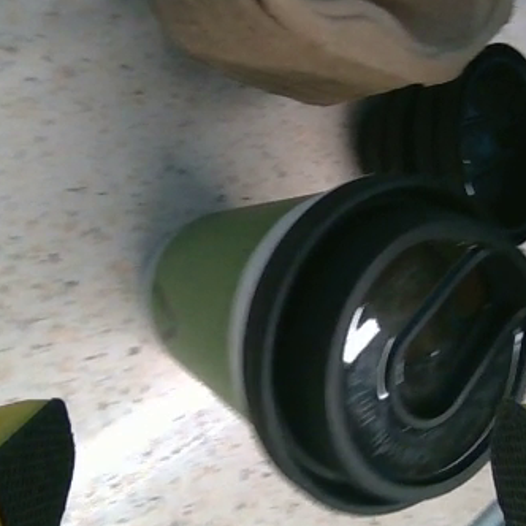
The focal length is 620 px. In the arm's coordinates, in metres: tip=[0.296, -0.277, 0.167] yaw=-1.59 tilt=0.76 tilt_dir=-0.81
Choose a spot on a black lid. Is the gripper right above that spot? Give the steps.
Black lid: at (395, 317)
Spot straight below the gripper: (46, 311)
Gap right in the image ≈ 0.052 m
Gap up in the image ≈ 0.009 m
Image right, in the arm's axes = (cos(yaw), sin(yaw)) = (cos(-1.59), sin(-1.59)) = (-0.019, -1.000)
Image up, in the arm's axes = (-sin(yaw), cos(yaw)) = (1.000, -0.019)
Move = gap right × image right + gap up × image up = 0.052 × (-0.019, -1.000) + 0.009 × (1.000, -0.019) = (0.008, -0.052) m
Target = tip + move = (0.296, -0.277) + (0.008, -0.052) = (0.304, -0.329) m
Length of the move = √(0.008² + (-0.052)²) = 0.053 m
Lined up (within 0.02 m)? 0.053 ≥ 0.02, so no
